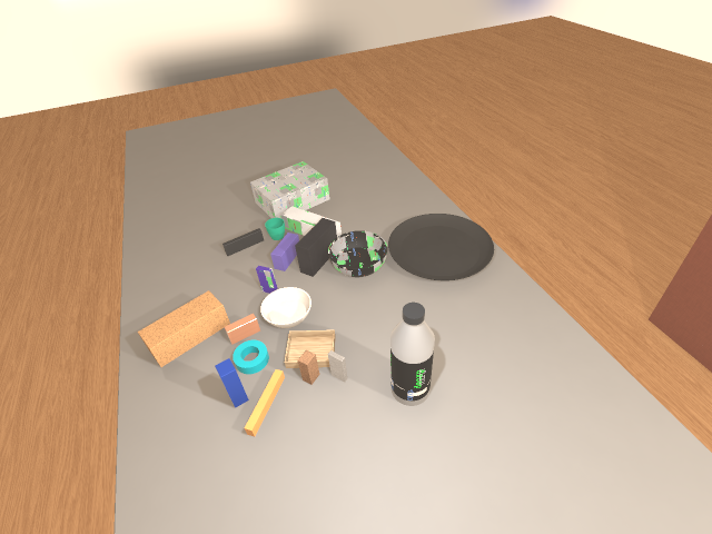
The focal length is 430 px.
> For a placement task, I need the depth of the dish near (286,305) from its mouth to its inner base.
2 centimeters
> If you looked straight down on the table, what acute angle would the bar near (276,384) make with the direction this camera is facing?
21°
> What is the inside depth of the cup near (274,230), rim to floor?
3 centimeters
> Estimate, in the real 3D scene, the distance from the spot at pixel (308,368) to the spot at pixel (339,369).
5 centimeters
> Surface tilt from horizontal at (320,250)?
90°
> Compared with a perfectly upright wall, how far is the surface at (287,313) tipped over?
90°
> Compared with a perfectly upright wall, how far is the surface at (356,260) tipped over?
90°
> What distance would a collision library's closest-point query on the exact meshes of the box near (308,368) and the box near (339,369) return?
2 centimeters
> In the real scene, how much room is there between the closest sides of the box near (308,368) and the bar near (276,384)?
3 centimeters
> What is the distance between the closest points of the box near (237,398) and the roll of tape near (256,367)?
3 centimeters
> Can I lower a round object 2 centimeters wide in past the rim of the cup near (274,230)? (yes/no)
yes
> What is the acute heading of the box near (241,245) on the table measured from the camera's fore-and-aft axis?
59°
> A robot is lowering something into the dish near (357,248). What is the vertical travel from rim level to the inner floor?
4 centimeters
